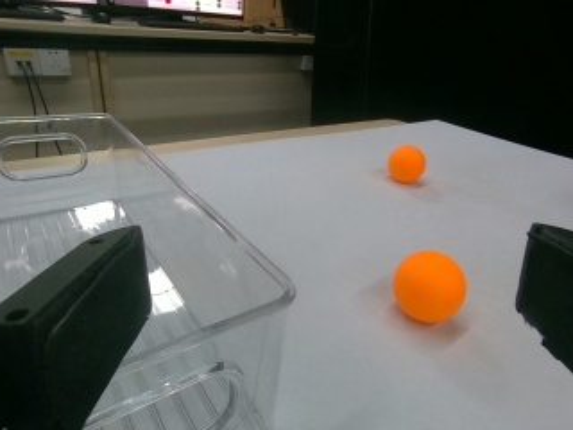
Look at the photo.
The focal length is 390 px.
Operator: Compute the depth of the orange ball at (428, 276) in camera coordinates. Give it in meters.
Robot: about 0.207 meters
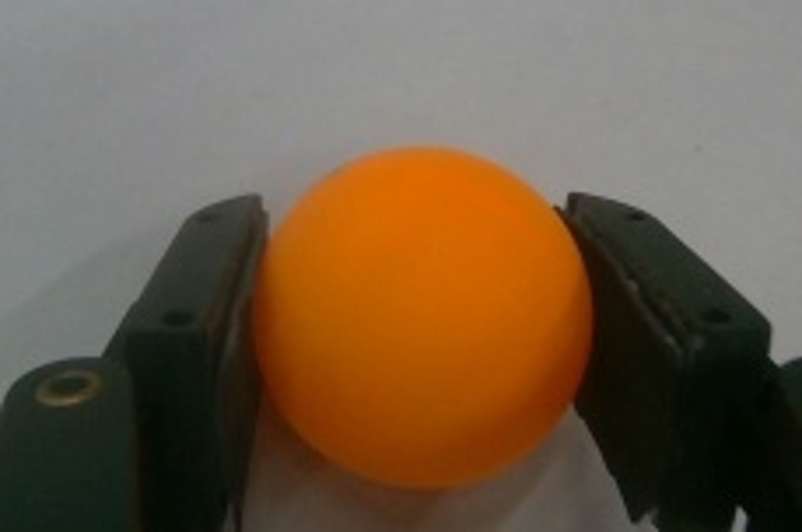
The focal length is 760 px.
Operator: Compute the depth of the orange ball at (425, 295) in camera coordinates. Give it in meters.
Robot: about 0.068 meters
